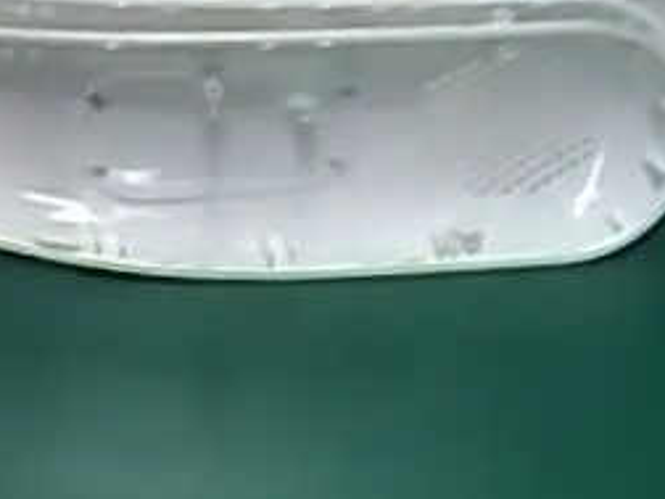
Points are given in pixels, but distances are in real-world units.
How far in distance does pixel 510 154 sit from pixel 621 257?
0.033 m

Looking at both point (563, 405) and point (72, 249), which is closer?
point (72, 249)

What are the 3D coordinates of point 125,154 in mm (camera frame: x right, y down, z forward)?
(-44, -20, 348)

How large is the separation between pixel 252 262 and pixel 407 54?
0.177 ft

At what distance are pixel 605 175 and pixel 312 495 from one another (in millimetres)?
106

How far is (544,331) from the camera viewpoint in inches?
14.91

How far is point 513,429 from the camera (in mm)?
401

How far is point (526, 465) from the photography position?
411 millimetres

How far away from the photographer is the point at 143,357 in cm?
34.9

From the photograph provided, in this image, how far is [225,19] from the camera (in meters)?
0.338

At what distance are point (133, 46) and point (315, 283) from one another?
0.207ft

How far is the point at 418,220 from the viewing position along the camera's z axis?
35.8 centimetres

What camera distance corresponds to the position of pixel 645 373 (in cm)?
40.1

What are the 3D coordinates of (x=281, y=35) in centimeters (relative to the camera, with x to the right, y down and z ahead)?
(-1.1, -4.3, 33.3)

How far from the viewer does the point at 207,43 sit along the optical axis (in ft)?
1.095

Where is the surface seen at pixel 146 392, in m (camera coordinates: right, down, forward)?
(-0.041, 0.031, 0.359)

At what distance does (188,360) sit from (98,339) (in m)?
0.021

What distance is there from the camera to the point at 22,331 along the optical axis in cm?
34.6

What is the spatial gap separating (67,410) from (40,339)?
0.023m
